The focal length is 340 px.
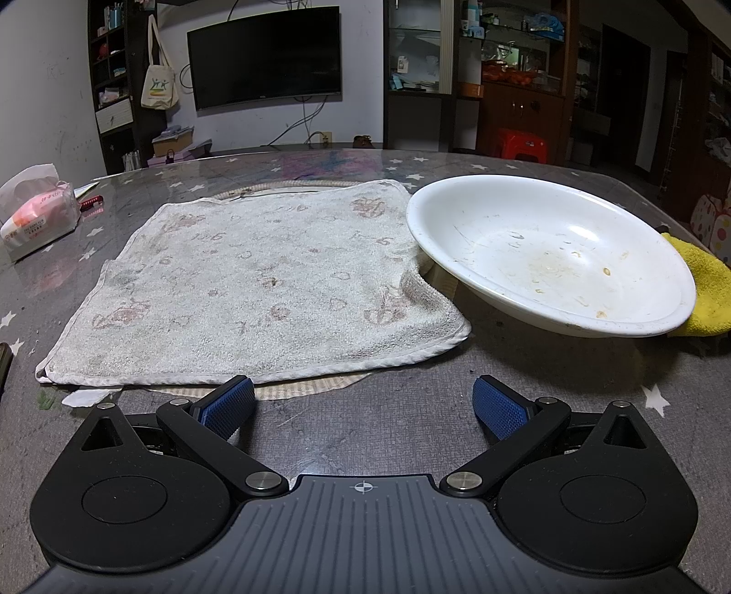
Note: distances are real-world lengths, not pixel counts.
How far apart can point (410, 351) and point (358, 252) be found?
0.375ft

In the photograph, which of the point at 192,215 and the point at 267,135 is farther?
the point at 267,135

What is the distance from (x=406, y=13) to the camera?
1386 mm

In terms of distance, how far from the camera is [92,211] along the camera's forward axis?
38.4 cm

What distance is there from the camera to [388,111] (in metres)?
1.68

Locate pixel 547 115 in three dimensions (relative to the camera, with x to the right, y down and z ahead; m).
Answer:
(1.293, -1.310, 1.901)

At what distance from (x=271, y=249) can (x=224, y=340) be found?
0.346 feet

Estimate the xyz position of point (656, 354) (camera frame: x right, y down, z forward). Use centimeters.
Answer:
(19.5, 3.5, 16.4)

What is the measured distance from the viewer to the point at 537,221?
0.29 meters

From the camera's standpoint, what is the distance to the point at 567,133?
6.450 ft

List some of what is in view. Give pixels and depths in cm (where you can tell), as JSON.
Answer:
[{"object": "white shallow bowl", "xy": [548, 255], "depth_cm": 25.0}, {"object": "stained white towel", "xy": [256, 283], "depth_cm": 23.2}, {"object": "tissue pack", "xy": [36, 219]}]

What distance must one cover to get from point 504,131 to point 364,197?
6.436 feet

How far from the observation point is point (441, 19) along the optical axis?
1328 mm

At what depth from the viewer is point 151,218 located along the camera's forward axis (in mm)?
326

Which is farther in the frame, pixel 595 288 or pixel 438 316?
pixel 595 288

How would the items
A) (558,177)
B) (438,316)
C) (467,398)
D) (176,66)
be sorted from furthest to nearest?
(176,66) > (558,177) > (438,316) > (467,398)

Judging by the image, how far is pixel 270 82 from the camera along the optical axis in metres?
1.85

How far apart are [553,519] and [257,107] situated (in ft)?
8.15
